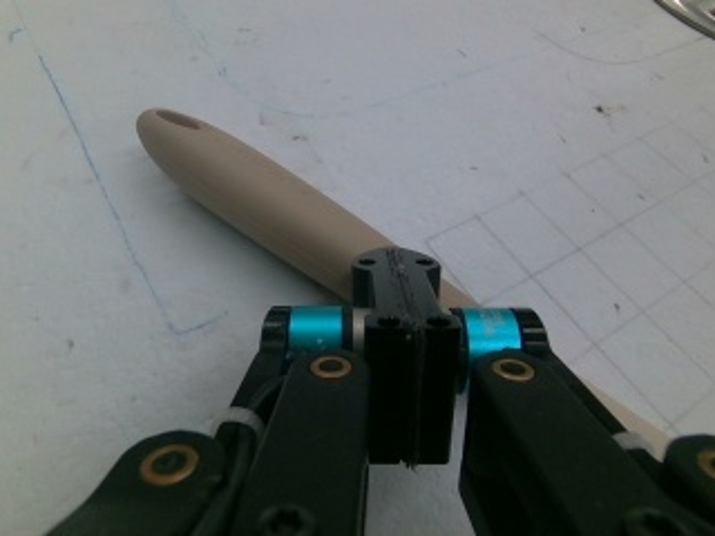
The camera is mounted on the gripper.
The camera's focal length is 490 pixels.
Point (599, 103) is how far from the camera?
Options: 0.125 m | 0.186 m | 0.084 m
Answer: 0.186 m
Measure the straight-line distance from point (126, 233) to point (32, 450).
Options: 0.038 m | 0.056 m
Answer: 0.056 m
Find the depth of point (262, 202).
Options: 0.108 m | 0.057 m | 0.016 m | 0.030 m
Answer: 0.108 m
How far off is point (599, 103) from point (130, 262)?
Options: 0.365 m | 0.174 m
Answer: 0.174 m
How far from the camera would you say point (126, 233) is?
Options: 0.128 m | 0.066 m | 0.246 m
Answer: 0.128 m
Can you tell if point (130, 262) is more than 0.3 m away from the camera?
Options: Yes | No
Answer: No
